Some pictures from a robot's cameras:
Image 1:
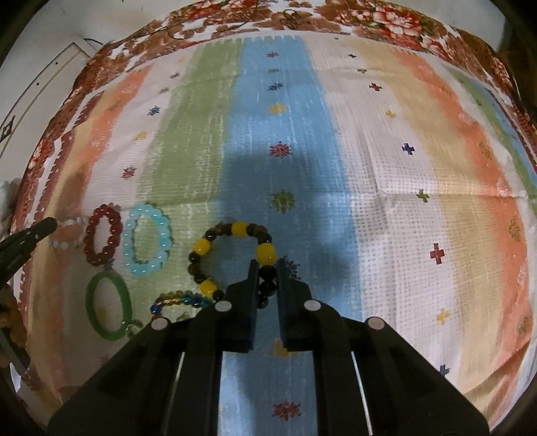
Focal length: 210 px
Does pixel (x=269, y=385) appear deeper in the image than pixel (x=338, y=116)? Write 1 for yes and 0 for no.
0
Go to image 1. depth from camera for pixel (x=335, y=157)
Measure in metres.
Approximately 0.186 metres
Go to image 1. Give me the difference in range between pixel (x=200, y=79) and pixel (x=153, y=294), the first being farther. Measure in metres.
Approximately 0.116 metres
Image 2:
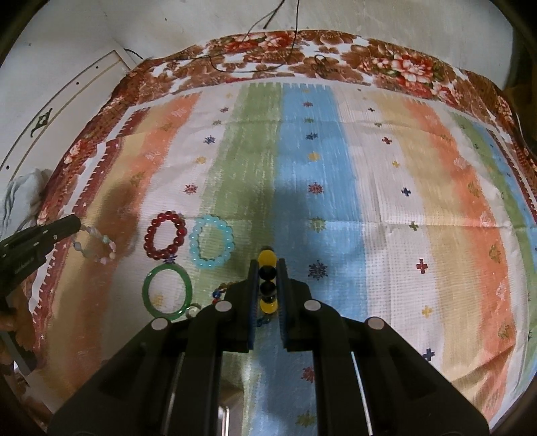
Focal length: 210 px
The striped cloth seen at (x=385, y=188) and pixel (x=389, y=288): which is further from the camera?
The striped cloth seen at (x=385, y=188)
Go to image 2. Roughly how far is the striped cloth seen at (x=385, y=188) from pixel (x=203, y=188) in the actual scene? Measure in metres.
Approximately 0.276 metres
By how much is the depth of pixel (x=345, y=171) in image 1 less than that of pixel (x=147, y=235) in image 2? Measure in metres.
0.092 metres
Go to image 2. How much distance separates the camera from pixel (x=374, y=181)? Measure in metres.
Approximately 0.278 metres
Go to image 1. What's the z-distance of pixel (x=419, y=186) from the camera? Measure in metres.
Approximately 0.165 metres
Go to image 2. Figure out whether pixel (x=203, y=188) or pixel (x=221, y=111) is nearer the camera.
Pixel (x=203, y=188)
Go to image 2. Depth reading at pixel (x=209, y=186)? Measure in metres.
Approximately 0.307 metres
